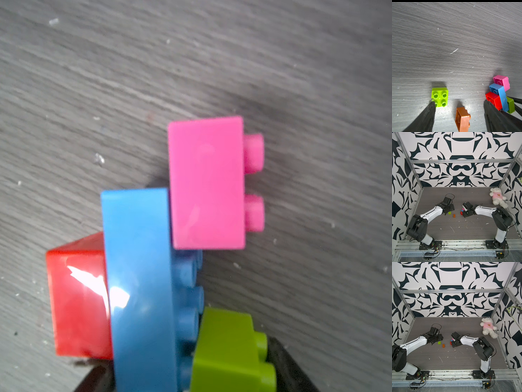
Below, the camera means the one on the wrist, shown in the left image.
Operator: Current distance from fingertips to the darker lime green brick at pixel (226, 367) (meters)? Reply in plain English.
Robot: The darker lime green brick at pixel (226, 367) lies roughly 0.036 meters from the fingertips.
